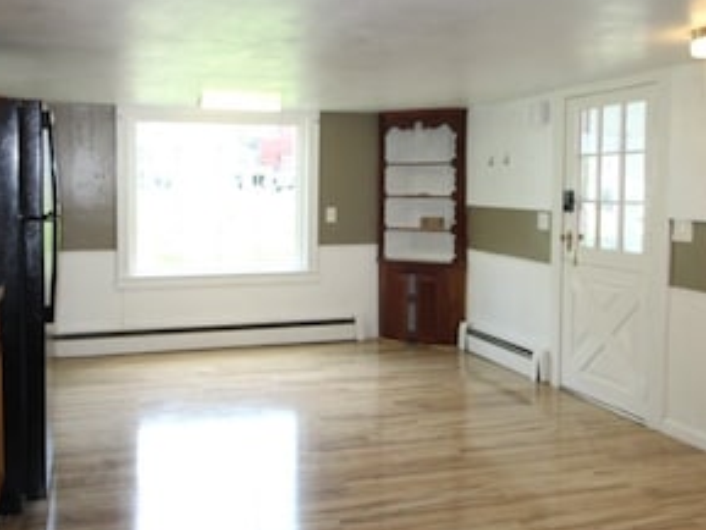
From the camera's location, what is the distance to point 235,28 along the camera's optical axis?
2978mm

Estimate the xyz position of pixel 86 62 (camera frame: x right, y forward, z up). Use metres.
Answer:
(-1.42, 3.75, 1.08)

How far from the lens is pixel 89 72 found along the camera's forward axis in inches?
160

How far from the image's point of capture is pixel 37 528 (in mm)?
3009

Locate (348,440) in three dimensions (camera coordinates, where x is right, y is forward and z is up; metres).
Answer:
(-0.04, 4.19, -0.97)

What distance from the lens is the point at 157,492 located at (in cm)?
341

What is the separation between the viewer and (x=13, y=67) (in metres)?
3.92

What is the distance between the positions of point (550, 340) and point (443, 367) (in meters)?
0.85

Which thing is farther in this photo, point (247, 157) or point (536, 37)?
point (247, 157)

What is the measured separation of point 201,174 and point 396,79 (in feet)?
7.55

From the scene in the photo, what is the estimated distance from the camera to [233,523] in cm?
314

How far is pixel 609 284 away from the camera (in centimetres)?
492

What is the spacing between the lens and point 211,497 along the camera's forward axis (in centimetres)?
339

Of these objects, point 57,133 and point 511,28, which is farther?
point 57,133

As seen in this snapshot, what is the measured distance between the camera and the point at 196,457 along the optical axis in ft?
12.6

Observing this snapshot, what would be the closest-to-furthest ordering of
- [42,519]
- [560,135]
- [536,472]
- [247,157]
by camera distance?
[42,519], [536,472], [560,135], [247,157]

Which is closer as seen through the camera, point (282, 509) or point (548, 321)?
point (282, 509)

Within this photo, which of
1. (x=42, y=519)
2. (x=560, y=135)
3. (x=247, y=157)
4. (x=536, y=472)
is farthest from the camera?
(x=247, y=157)

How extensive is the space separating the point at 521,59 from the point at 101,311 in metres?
3.79

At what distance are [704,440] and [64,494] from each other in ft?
11.0

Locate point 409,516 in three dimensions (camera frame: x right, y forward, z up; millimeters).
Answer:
(228, 3286, -1081)

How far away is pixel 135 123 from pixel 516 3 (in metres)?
3.97

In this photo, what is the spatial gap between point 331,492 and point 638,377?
2.22m
